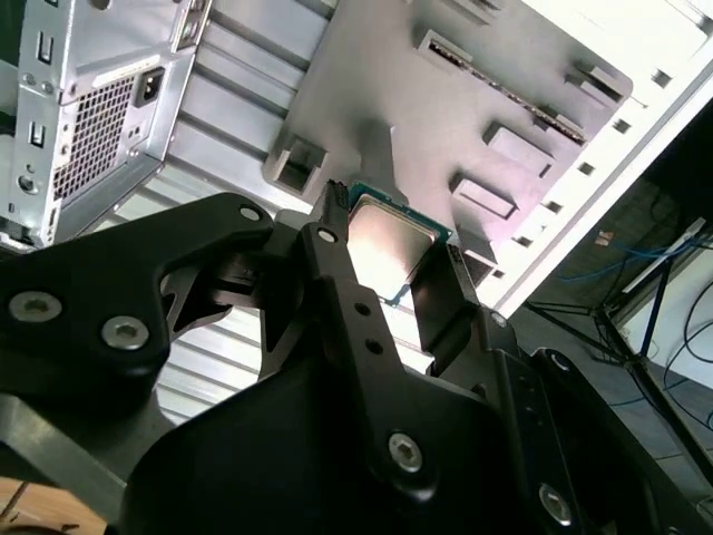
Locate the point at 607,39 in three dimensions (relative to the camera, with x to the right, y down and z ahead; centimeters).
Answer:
(17.9, -16.0, 31.0)

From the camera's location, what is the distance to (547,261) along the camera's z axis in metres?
0.413

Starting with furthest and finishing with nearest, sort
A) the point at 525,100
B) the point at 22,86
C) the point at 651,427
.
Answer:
the point at 651,427, the point at 525,100, the point at 22,86

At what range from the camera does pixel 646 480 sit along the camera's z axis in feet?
0.280

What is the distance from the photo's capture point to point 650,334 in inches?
45.15

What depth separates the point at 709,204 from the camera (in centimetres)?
103.6

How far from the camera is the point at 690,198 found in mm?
1093

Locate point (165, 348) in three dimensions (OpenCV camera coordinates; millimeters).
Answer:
(-29, 13, 66)

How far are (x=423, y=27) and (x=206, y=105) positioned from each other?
0.174 m

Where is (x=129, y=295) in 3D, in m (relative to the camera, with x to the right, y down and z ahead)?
(-0.036, 0.005, 0.071)

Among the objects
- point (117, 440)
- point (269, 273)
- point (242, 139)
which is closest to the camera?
point (117, 440)

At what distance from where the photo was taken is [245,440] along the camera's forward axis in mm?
61

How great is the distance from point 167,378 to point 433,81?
0.431 metres

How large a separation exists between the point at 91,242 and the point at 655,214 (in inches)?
60.62

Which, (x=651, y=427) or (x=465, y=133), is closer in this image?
(x=465, y=133)

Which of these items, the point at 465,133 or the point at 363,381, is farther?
the point at 465,133

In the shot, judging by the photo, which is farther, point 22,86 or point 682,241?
point 682,241

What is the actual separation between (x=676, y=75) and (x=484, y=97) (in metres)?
0.143

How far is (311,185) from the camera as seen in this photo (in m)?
0.331

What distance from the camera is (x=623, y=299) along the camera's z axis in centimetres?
132.2

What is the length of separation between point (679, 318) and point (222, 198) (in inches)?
63.29

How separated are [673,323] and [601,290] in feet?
0.725

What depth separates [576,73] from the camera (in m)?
0.317
